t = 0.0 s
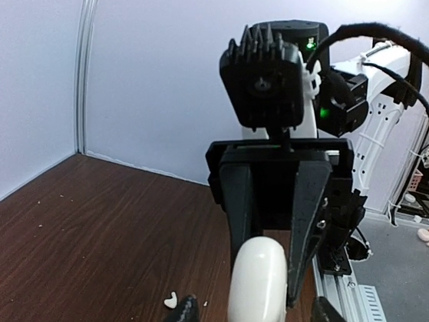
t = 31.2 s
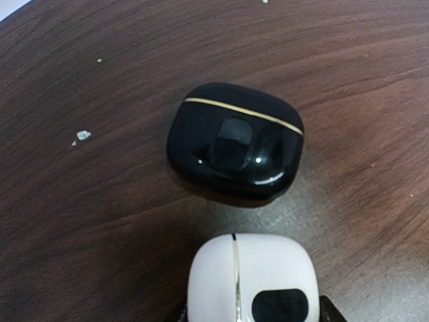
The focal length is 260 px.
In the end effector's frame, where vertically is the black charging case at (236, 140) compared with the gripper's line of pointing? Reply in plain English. Offset is 5.9 centimeters up.
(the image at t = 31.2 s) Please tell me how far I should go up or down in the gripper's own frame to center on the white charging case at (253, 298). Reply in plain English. Estimate: 2.5 centimeters up.
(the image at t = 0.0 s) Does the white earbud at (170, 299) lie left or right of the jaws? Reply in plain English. Left!
